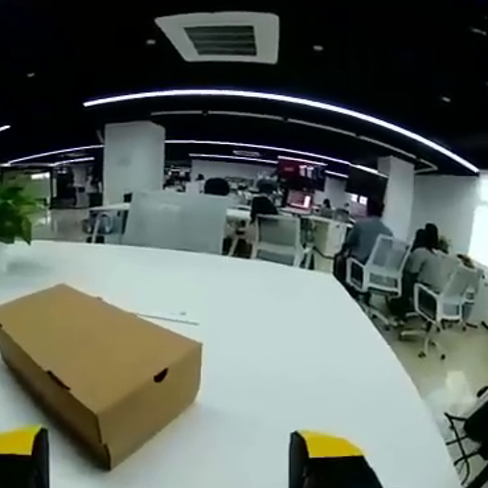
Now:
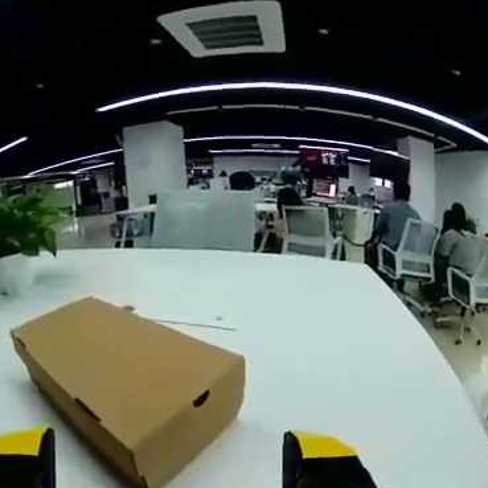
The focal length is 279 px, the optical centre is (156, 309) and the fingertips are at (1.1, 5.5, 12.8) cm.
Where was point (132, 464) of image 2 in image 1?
[97, 430]
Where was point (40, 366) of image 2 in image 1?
[14, 343]
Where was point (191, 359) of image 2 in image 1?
[153, 343]
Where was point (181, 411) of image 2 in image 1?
[142, 384]
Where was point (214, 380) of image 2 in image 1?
[174, 362]
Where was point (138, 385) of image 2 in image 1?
[104, 361]
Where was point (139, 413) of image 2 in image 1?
[105, 384]
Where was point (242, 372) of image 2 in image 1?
[199, 356]
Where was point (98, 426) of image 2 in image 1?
[66, 394]
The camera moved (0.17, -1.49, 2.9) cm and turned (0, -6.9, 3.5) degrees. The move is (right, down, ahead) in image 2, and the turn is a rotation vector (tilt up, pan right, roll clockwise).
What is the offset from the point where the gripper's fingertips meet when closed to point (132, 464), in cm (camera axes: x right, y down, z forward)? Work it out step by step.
In image 1: (97, 430)
Lens distortion: too large to triangulate
Depth by eye ≈ 19.7 cm
Right of the camera ≈ -1.8 cm
Down from the camera ≈ 12.4 cm
From the fingertips = (right, down, depth) - fingertips = (-1.8, 12.4, 19.7) - (1.1, 5.5, 12.8) = (-2.9, 6.9, 6.9) cm
Between the fingers? no
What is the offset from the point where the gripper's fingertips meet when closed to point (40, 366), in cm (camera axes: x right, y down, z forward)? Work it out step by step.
In image 1: (14, 343)
Lens distortion: large, but it mostly cancels out here
With the camera's turn undone = (14, 343) rotated by (0, 6.9, -3.5) degrees = (56, 348)
Disparity in y = 348 - 366 = -18 px
Pixels from centre = 348 - 309 = 39 px
Depth = (focal length × move down - pixels from centre × move ahead) / disparity = (279 × (-1.49) - 39 × 2.9) / (-18) = (-415.71 - 113.1) / (-18) = -528.81 / (-18) = 29.4 cm
Right of the camera ≈ -13.2 cm
Down from the camera ≈ 6.6 cm
From the fingertips = (right, down, depth) - fingertips = (-13.2, 6.6, 29.4) - (1.1, 5.5, 12.8) = (-14.3, 1.1, 16.6) cm
Between the fingers? no
